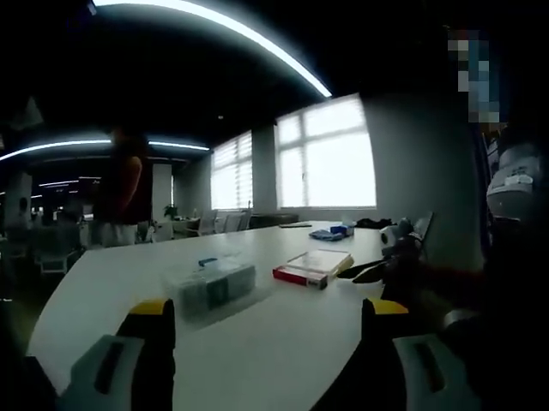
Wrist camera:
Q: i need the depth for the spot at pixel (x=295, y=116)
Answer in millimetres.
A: Around 3054mm.
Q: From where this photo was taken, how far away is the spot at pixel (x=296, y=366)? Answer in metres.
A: Around 0.167m.
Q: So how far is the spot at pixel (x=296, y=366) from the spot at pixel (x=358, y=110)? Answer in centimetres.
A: Around 304.7cm.
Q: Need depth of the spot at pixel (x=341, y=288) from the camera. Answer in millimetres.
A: Around 385mm.
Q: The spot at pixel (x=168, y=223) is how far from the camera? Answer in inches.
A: Around 130.0in.
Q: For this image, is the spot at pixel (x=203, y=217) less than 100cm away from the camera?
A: No.
